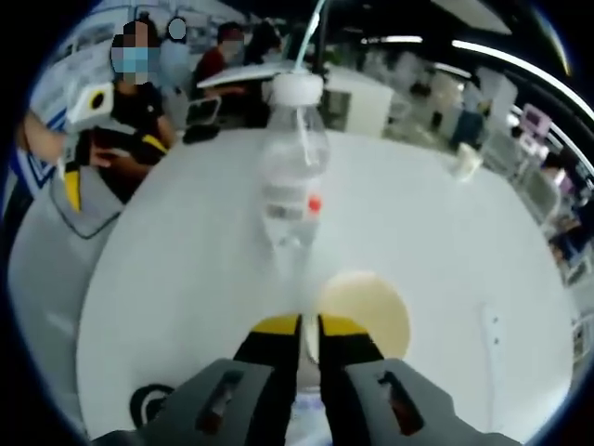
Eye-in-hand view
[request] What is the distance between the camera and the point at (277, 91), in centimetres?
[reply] The depth is 10.3 centimetres.
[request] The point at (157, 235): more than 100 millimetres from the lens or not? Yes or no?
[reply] Yes.
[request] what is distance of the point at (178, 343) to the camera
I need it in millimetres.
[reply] About 140 millimetres.
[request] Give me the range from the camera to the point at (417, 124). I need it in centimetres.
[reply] I'd estimate 305.4 centimetres.
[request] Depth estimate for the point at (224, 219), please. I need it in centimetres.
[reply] The camera is 24.6 centimetres from the point at (224, 219).
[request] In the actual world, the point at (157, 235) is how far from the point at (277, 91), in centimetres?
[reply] Somewhere around 24.4 centimetres.
